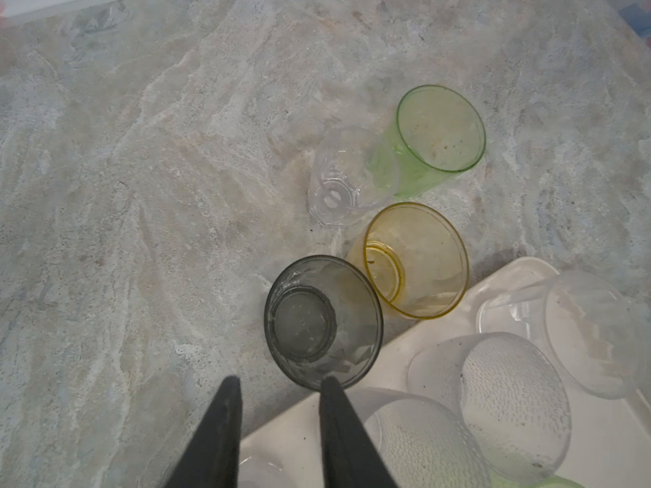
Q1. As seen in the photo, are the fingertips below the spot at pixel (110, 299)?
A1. Yes.

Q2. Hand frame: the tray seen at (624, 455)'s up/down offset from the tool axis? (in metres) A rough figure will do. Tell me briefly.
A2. Approximately 0.21 m down.

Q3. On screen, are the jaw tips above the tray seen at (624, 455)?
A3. Yes.

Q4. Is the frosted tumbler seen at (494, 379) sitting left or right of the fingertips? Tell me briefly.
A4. I'd say right.

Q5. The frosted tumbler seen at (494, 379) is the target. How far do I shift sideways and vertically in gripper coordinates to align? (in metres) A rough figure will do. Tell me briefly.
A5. It's 0.13 m to the right and 0.09 m down.

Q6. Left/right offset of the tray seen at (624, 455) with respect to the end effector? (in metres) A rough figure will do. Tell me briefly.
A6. Close to 0.28 m to the right.

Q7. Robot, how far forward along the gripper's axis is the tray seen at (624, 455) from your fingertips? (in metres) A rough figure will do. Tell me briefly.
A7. Close to 0.09 m.

